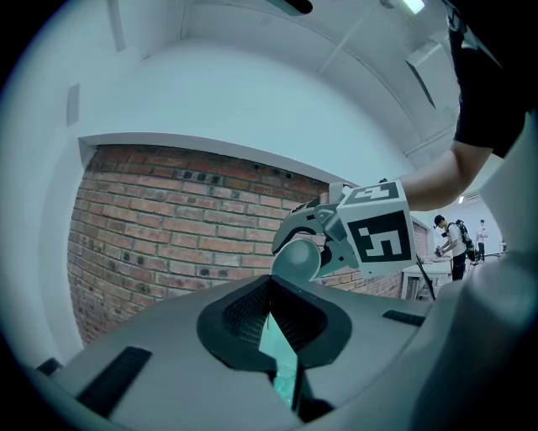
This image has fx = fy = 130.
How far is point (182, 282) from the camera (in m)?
0.426
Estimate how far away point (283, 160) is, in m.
0.561
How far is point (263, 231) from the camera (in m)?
0.584
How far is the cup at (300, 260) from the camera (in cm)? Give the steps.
True size ≈ 6.8 cm
Edge pixels: (273, 260), (319, 260)
Size in the image = 319 - 273 = 46 px
Depth = focal length * true size / size in the image = 130 * 6.8 / 46 = 19.2 cm
